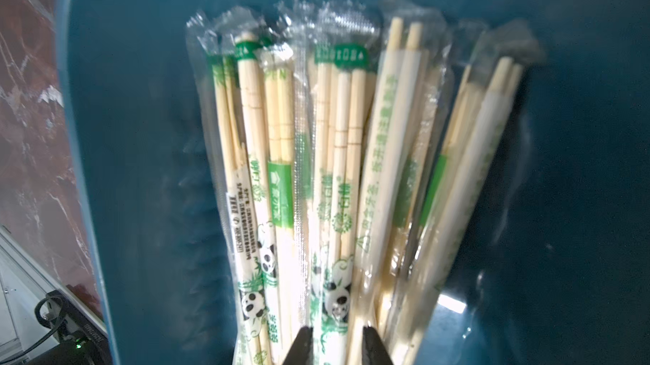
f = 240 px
1. State whether the green label at 279,171 appears left or right of the gripper.
left
2. Relative to the claw's center line in the wrist camera, how far up or down is the green label at 279,171 (centimetres)? No need to be exact. Don't use digits.
up: five centimetres
3. How far away does the green label at 279,171 sit from the point where this was shot (centimetres)? No need to be exact. Don't use digits.
ten centimetres
